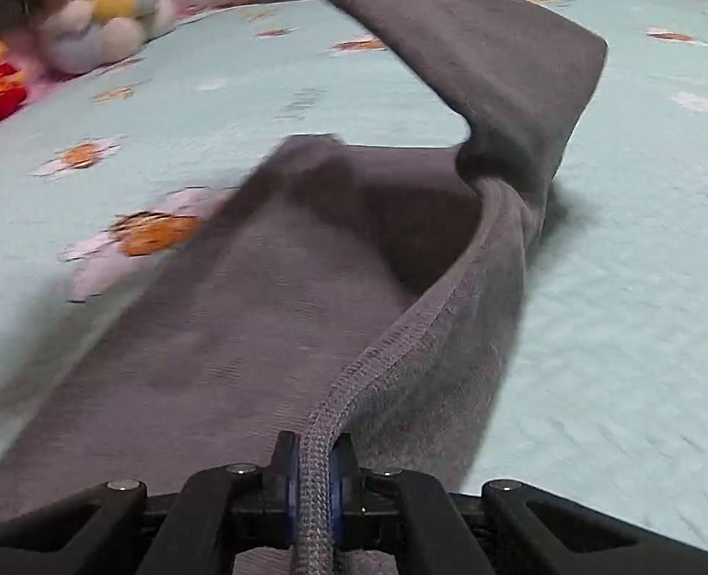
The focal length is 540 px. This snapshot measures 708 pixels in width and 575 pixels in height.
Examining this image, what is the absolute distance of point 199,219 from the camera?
0.434 m

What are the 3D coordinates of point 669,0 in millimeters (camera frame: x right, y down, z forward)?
(727, -663, 966)

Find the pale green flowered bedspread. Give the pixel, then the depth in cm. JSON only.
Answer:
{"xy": [682, 350], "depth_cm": 24.4}

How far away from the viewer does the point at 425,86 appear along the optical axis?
0.613 m

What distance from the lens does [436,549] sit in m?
0.069

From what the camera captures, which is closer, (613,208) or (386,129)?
(613,208)

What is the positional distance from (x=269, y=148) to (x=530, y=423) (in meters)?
0.393

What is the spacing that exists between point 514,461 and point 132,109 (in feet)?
2.584

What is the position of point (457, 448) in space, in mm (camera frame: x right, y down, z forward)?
(39, 60, 196)

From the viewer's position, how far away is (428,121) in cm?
52.3

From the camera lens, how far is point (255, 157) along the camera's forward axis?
517mm

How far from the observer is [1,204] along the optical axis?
0.581 m

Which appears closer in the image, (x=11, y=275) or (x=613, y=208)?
(x=613, y=208)

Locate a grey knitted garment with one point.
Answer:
(288, 293)

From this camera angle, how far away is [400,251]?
0.336 meters

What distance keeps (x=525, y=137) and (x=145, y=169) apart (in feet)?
1.442

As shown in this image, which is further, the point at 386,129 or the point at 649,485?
the point at 386,129

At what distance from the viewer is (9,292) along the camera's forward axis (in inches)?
15.89

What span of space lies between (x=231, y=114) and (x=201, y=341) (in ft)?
1.426
